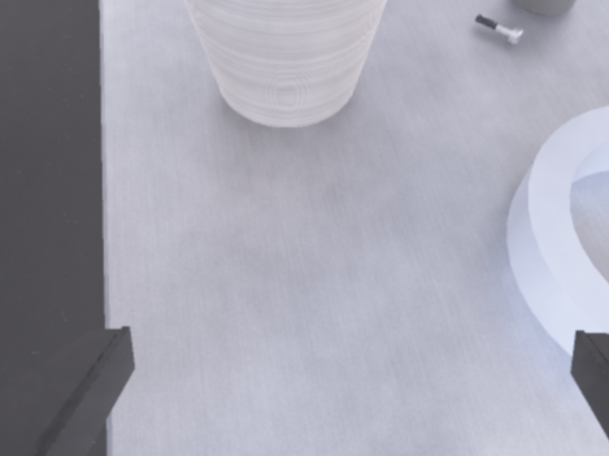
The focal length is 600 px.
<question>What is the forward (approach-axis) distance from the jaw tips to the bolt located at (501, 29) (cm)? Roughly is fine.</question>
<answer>about 18 cm</answer>
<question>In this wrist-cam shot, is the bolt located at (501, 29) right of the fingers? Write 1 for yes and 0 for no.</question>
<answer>1</answer>
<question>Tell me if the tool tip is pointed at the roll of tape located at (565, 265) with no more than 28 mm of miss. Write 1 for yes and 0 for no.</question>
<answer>0</answer>
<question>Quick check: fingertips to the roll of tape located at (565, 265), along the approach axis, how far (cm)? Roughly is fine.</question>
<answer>about 7 cm</answer>
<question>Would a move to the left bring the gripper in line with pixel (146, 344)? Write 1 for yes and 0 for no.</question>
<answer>1</answer>
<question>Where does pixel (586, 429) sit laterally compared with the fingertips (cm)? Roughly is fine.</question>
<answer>7 cm right</answer>
